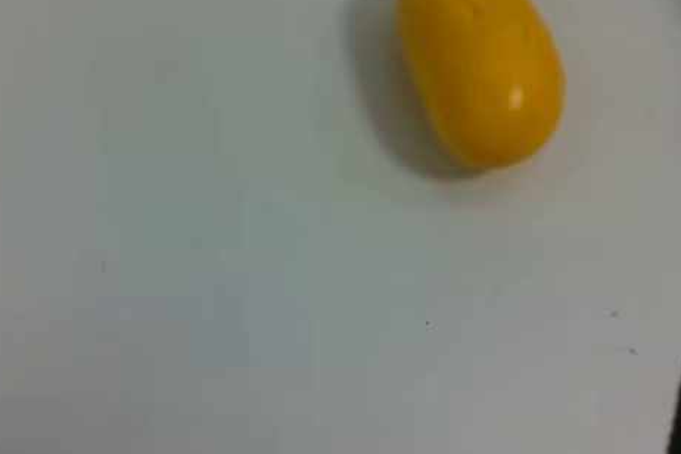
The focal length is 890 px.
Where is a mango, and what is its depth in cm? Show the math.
Position in the image: (482, 59)
Edge pixels: (413, 76), (544, 24)
Size in the image = √((544 - 413)² + (76 - 24)²) = 141 px
True size ≈ 5.7 cm
Depth = focal length · true size / size in the image = 890 · 5.7 / 141 = 36.0 cm
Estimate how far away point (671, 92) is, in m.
0.422
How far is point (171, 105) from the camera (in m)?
0.408
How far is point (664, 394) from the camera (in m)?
0.350
